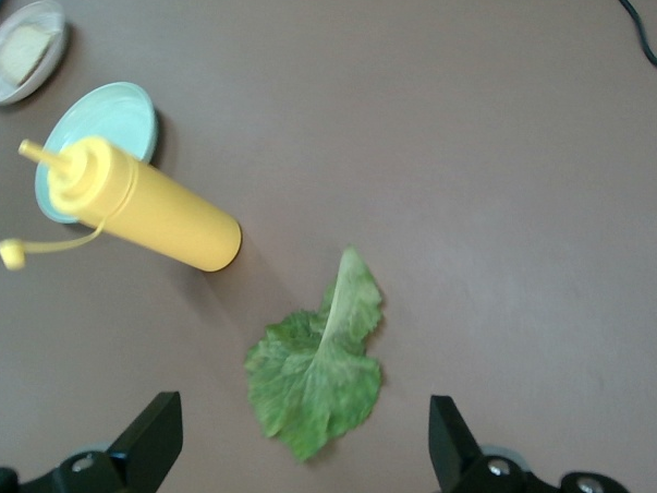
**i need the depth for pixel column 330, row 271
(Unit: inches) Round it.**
Depth: 15 inches.

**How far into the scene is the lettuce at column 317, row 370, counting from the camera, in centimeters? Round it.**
It's roughly 35 centimeters from the lens.

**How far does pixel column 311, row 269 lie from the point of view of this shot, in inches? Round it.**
I'd estimate 16 inches.

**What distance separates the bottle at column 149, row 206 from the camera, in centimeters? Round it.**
The camera is 33 centimeters from the bottle at column 149, row 206.

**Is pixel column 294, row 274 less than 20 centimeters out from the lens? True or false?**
false

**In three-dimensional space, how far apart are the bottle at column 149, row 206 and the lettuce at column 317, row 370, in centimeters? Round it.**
I get 19 centimeters.

